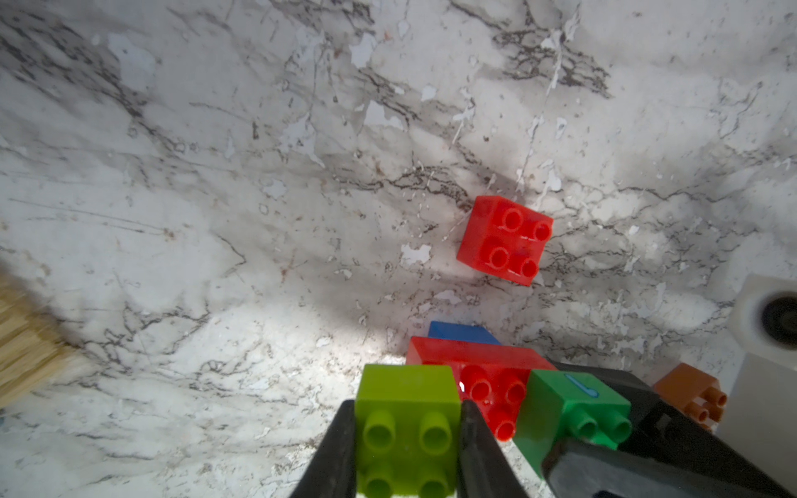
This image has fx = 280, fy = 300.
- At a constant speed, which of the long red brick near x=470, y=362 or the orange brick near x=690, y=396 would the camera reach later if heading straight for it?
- the orange brick
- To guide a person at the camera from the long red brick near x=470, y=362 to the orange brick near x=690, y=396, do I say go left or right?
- right
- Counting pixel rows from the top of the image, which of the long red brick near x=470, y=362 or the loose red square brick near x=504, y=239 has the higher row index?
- the long red brick
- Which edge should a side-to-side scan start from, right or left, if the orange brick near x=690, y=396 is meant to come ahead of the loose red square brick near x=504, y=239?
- right
